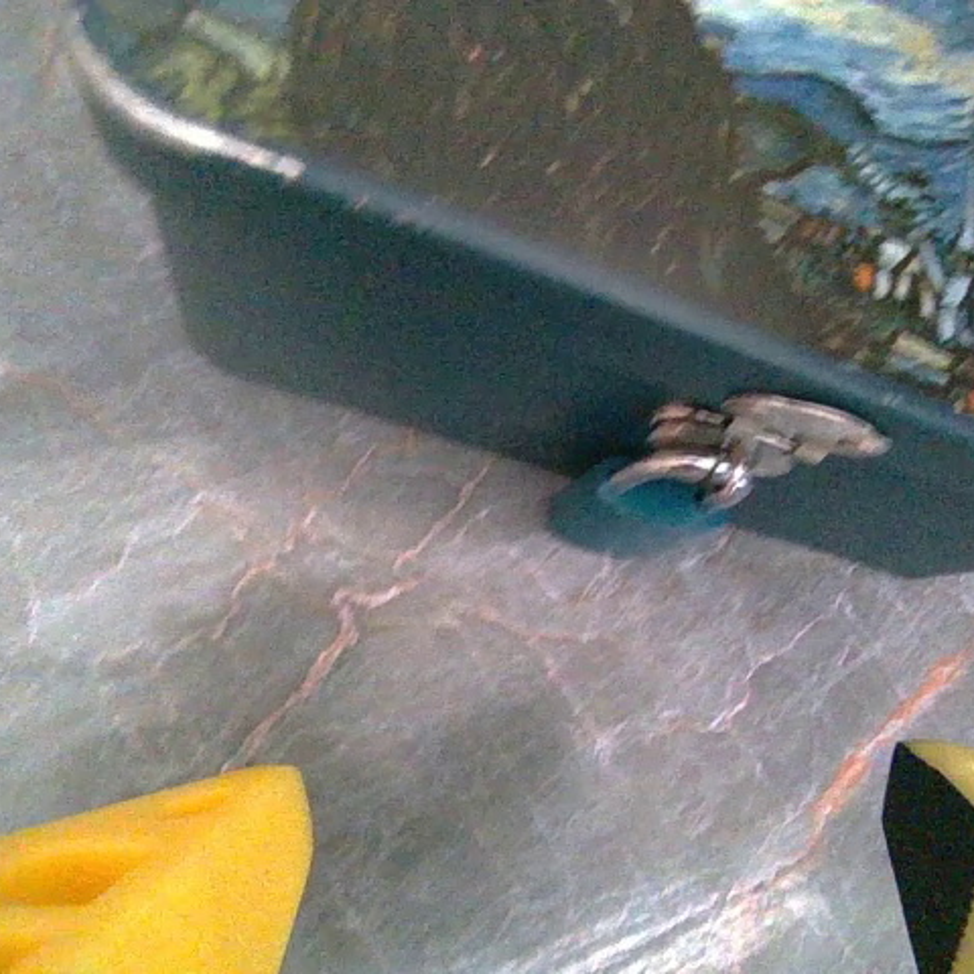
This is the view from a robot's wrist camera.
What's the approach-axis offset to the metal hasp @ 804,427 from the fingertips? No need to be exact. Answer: 2 centimeters more.
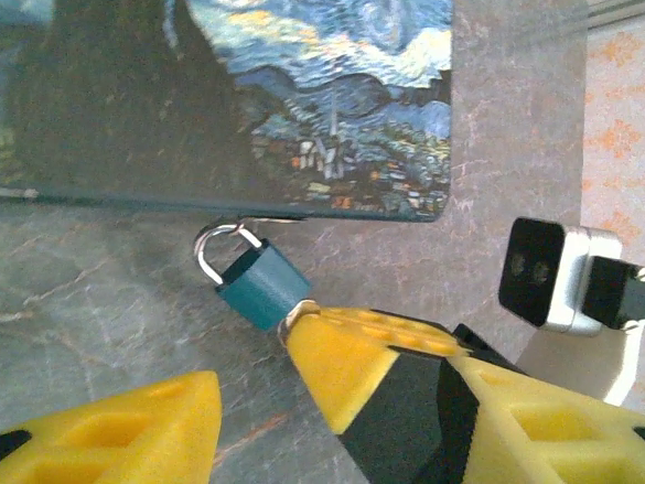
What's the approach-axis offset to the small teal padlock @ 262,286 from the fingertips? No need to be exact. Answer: 5 centimeters more.
